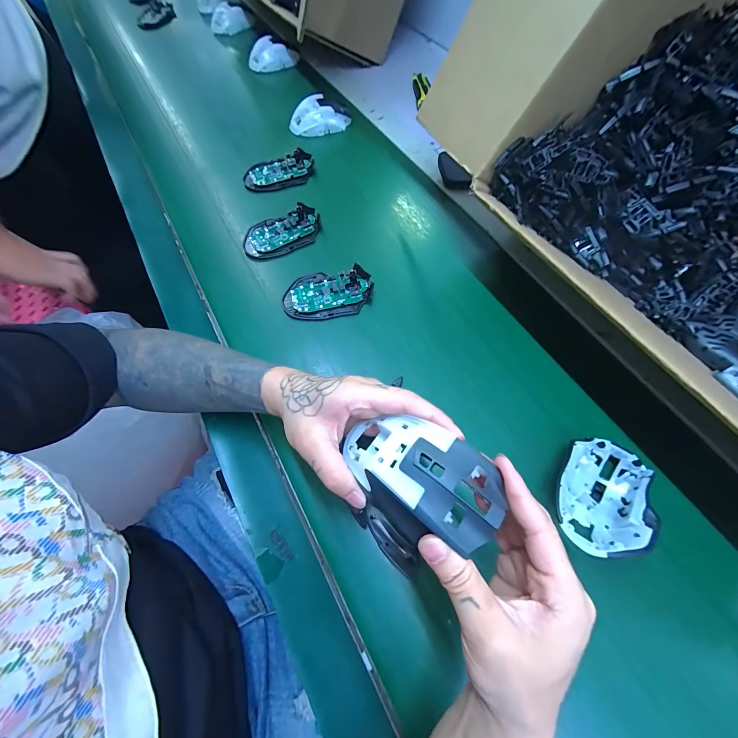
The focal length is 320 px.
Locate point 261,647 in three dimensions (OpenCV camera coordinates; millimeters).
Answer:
(-122, 318, 360)

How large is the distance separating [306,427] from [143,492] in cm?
45.5

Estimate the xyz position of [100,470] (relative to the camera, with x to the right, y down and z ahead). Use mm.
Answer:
(-385, 146, 452)

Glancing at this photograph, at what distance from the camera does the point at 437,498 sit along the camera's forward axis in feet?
0.620

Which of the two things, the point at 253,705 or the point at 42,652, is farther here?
the point at 253,705

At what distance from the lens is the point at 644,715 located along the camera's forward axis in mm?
246

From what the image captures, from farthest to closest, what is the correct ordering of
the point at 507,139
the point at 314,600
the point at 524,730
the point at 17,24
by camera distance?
1. the point at 17,24
2. the point at 507,139
3. the point at 314,600
4. the point at 524,730

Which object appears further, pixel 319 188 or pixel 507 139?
pixel 319 188

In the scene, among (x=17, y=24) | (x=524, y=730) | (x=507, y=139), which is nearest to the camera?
(x=524, y=730)

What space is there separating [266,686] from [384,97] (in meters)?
0.935

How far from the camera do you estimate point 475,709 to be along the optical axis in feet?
0.611

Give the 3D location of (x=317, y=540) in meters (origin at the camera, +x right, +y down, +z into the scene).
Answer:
(-0.049, 0.165, 0.304)

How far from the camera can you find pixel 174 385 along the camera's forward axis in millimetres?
294

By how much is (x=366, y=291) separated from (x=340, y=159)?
0.284 m

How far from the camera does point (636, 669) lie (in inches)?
10.32

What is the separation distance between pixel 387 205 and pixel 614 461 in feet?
1.459

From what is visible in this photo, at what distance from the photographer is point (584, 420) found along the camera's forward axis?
33.6 centimetres

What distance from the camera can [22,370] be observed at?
0.239m

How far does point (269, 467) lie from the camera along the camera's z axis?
327 millimetres

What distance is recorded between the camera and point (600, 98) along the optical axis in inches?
12.88

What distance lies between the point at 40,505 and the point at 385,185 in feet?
1.771

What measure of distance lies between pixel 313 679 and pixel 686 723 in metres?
0.296
